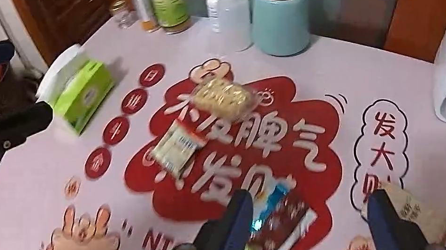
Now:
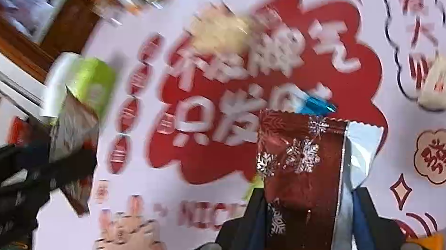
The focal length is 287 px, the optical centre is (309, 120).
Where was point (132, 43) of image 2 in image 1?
[136, 62]
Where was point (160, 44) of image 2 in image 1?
[162, 76]
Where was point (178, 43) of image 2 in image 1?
[180, 86]
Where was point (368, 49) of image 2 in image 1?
[335, 157]
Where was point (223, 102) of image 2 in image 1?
[205, 158]
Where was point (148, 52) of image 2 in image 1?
[150, 79]
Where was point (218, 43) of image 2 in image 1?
[215, 105]
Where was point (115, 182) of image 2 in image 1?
[87, 186]
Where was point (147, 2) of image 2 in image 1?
[161, 26]
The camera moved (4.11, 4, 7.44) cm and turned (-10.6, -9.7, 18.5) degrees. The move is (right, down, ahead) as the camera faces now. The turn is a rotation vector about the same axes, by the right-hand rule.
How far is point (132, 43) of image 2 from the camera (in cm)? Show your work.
Match in image 1: (136, 62)
Lens distortion: too large to triangulate
Estimated depth: about 49.0 cm
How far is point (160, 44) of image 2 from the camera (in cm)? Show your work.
Match in image 1: (162, 76)
Lens distortion: too large to triangulate
Estimated depth: about 45.8 cm
